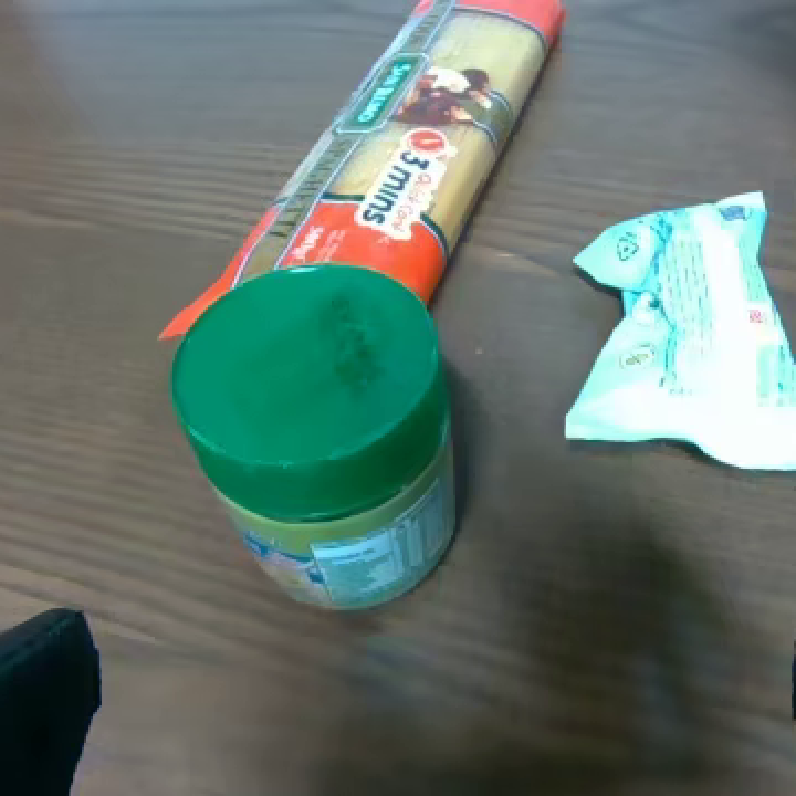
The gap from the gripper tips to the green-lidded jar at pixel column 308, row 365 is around 0.092 meters.
